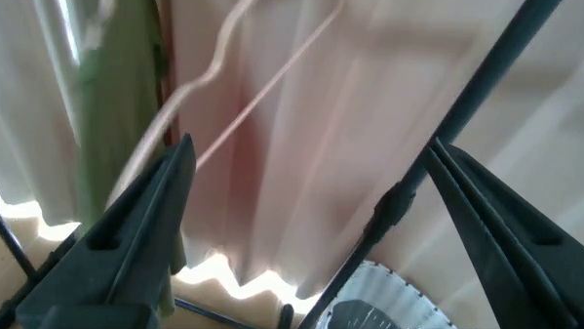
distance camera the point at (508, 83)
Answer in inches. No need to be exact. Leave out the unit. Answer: 21
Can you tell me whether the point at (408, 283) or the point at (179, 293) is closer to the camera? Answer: point at (408, 283)
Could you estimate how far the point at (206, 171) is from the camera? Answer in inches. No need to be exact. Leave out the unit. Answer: 30
